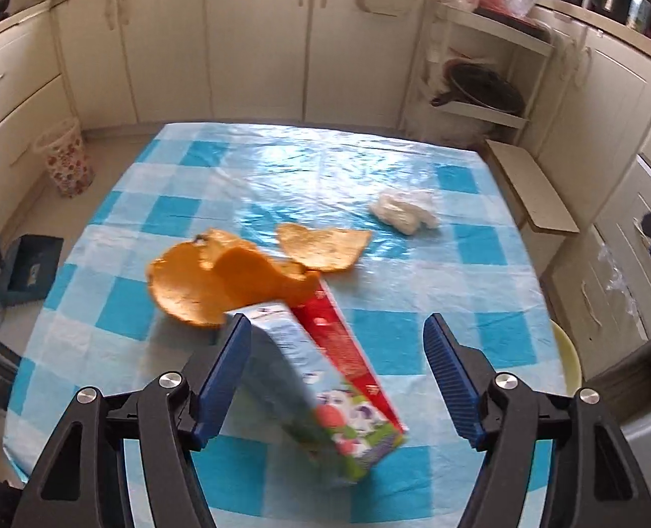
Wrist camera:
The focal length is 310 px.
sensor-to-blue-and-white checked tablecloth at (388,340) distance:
235 mm.
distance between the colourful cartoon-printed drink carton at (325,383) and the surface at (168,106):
1273 mm.
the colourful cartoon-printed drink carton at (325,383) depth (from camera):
158 mm.
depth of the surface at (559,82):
586 mm.
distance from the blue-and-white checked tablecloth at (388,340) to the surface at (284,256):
116 mm.
